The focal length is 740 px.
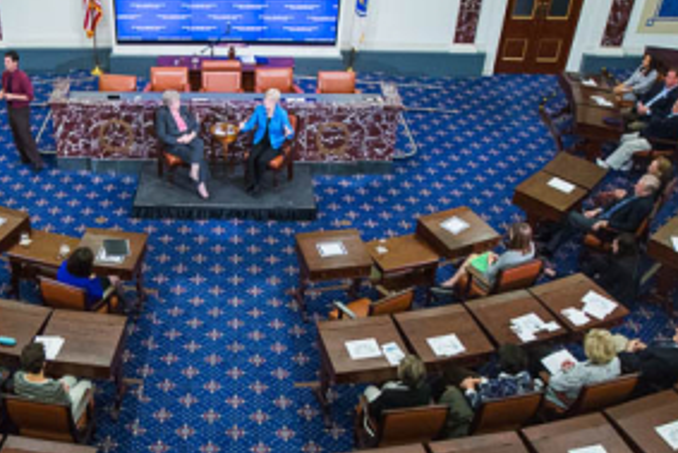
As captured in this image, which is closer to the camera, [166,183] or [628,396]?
[628,396]

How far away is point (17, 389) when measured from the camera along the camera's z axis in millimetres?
5119

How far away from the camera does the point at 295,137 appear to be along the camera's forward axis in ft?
33.3

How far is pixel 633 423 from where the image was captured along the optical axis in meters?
5.58

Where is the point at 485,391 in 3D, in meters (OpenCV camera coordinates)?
(1.07, 1.27, 5.66)

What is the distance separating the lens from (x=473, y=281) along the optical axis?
7357 mm

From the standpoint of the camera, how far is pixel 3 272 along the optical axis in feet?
25.7

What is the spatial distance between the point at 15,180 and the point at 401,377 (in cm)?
655

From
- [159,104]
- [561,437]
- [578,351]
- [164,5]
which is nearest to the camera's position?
[561,437]

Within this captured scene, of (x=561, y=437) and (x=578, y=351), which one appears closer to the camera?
(x=561, y=437)

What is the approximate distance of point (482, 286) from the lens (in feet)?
24.0

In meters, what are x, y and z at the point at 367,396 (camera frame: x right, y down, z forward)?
(0.21, 1.39, 5.93)

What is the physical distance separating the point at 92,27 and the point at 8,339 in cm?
777

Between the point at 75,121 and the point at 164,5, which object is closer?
the point at 75,121

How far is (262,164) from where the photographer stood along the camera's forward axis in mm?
9574

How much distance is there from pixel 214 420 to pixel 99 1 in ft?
28.7

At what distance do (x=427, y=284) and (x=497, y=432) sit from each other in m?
2.42

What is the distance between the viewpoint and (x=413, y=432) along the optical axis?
5491 mm

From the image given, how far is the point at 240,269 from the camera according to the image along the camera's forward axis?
8.37 meters

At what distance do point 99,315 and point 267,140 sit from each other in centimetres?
398

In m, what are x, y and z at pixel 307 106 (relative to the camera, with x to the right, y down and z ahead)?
(-0.48, -1.53, 10.08)

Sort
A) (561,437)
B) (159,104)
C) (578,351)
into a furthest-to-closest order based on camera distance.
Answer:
(159,104), (578,351), (561,437)

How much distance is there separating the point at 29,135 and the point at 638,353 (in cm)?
777
